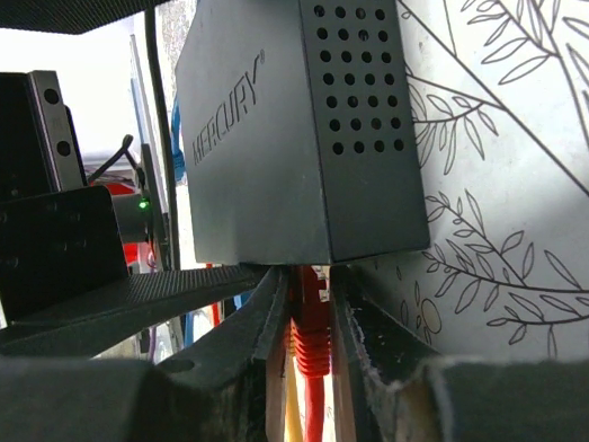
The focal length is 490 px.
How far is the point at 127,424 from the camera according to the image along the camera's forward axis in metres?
0.032

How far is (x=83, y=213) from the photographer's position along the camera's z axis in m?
0.188

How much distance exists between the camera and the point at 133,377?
0.034 metres

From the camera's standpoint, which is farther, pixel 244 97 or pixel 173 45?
pixel 173 45

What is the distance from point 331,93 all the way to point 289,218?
0.103 feet

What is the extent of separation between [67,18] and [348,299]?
0.414 feet

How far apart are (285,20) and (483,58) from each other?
0.045m

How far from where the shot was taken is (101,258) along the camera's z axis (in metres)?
0.192

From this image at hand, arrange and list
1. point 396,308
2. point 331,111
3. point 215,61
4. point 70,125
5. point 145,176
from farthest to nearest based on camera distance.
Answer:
point 145,176
point 70,125
point 215,61
point 396,308
point 331,111

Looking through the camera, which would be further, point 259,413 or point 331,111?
point 331,111

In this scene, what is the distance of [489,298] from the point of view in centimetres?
9.4

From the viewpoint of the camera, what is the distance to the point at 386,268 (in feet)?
0.420

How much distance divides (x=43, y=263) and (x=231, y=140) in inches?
3.18

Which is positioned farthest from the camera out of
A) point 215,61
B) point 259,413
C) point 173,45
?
point 173,45

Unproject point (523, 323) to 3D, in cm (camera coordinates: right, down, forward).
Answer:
(4.1, 1.8, 8.6)

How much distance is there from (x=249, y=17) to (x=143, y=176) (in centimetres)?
55.4

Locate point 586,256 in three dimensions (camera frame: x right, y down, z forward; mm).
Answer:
(45, 5, 73)

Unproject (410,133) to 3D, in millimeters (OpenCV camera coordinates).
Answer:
(26, -20, 109)

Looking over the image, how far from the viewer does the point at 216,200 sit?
0.605ft

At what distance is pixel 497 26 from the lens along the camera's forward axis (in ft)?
0.275

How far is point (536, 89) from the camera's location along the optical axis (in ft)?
0.255

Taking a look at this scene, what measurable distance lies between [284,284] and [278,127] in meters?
0.038

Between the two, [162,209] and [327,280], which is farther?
[162,209]
